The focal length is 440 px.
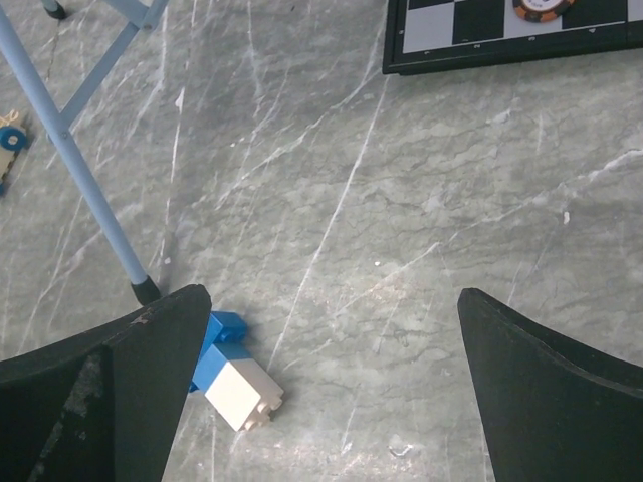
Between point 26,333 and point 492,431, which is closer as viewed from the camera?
point 492,431

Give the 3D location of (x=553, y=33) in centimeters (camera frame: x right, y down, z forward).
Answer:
(15.2, -13.6, 27.5)

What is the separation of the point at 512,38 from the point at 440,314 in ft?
0.636

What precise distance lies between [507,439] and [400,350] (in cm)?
20.1

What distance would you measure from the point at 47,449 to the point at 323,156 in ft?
1.001

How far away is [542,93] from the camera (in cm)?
29.0

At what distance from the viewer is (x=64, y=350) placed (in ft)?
0.293

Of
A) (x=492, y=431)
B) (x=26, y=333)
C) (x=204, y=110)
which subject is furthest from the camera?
(x=26, y=333)

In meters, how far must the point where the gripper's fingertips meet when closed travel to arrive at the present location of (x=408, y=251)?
0.172

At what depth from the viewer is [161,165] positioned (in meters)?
0.436

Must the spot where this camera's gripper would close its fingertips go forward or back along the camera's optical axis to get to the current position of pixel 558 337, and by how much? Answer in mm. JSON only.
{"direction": "back", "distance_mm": 57}

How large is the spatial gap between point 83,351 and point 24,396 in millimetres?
20

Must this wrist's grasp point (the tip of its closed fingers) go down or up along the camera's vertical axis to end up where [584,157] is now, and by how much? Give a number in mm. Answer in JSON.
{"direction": "up", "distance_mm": 72}

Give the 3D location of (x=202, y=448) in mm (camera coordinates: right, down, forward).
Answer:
(-95, 166, 353)

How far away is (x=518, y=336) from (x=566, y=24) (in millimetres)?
267

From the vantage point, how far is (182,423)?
1.202 ft

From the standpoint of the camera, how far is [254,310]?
35.7cm

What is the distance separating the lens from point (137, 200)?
0.442m

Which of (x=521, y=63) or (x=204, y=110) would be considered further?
(x=204, y=110)

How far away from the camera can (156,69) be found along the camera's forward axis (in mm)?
469

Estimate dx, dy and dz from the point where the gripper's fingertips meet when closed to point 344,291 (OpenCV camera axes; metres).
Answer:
(0.014, 0.020, 0.177)

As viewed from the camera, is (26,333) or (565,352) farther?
(26,333)

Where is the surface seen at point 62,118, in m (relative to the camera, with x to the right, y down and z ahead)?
(-0.186, -0.088, 0.323)

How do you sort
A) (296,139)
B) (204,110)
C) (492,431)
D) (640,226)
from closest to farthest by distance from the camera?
(492,431) → (640,226) → (296,139) → (204,110)

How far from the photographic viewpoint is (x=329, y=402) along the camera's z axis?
314 millimetres

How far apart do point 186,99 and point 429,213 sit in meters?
0.276

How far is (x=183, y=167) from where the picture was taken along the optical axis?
423 millimetres
